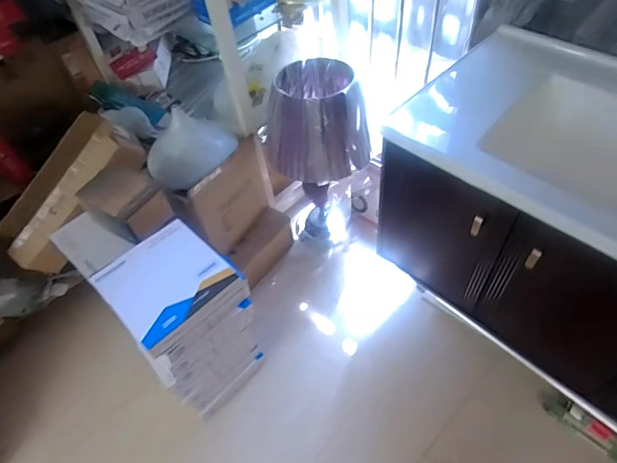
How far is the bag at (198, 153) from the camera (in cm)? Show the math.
Edges: (210, 120), (172, 190)
True size: about 25.1 cm
Apparent size = sqrt((210 - 172)^2 + (190 - 120)^2) = 80 px
Focal length: about 420 px
Depth = focal length * true size / apparent size = 420 * 25.1 / 80 = 131.8 cm
